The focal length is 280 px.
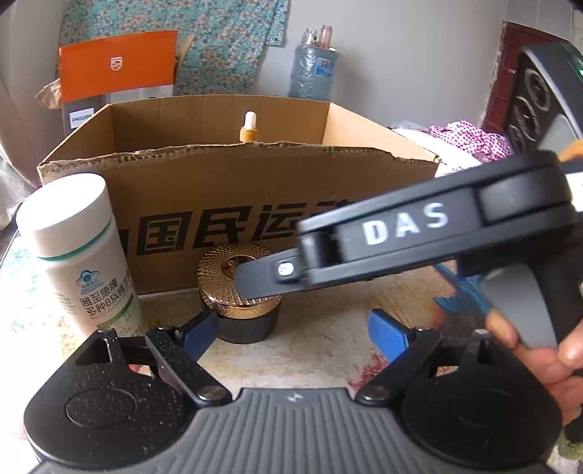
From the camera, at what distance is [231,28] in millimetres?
1275

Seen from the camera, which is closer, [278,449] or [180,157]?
[278,449]

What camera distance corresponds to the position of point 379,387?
0.061 m

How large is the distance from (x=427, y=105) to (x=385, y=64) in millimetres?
621

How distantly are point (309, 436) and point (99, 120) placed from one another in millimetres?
321

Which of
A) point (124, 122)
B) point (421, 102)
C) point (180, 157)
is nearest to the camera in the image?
point (180, 157)

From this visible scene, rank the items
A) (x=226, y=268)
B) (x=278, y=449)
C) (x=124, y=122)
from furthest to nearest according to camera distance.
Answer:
1. (x=124, y=122)
2. (x=226, y=268)
3. (x=278, y=449)

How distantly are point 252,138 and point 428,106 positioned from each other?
95.37 inches

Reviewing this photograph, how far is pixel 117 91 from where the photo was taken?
746mm

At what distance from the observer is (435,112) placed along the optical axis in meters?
2.120

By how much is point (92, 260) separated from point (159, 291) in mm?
98

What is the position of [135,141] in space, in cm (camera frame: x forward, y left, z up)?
(30.5, 20.5, 12.8)

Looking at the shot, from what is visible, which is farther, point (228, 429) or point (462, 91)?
point (462, 91)

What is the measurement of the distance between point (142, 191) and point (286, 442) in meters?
0.148

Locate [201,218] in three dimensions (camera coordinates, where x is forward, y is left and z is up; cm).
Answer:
(17.2, 5.8, 1.2)

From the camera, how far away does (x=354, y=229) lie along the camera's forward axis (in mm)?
72

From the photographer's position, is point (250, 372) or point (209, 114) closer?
point (250, 372)

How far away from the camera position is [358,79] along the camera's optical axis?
5.724 feet

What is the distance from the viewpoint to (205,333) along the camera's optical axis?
114 mm

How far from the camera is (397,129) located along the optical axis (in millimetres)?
662

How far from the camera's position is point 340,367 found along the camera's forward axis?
0.566 feet

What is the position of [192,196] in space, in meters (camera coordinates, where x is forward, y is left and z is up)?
(0.160, 0.060, 0.025)

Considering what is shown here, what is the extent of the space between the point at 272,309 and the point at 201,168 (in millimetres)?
95
